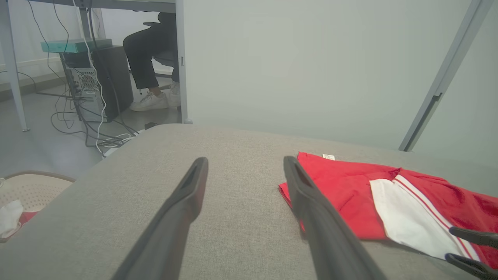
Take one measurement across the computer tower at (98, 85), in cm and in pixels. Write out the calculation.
Actual span ≈ 43.6 cm
Edges: (70, 90), (130, 80)
Apparent span = √((130 - 70)² + (90 - 80)²) = 61 px
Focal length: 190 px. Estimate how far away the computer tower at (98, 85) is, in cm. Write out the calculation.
Depth = focal length · actual span / apparent span = 190 · 43.6 / 61 = 135.8 cm
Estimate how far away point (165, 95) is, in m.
1.746
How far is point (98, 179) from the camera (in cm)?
32.7
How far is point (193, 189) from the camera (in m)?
0.078
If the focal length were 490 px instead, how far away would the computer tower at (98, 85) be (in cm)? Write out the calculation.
Depth = focal length · actual span / apparent span = 490 · 43.6 / 61 = 350.2 cm
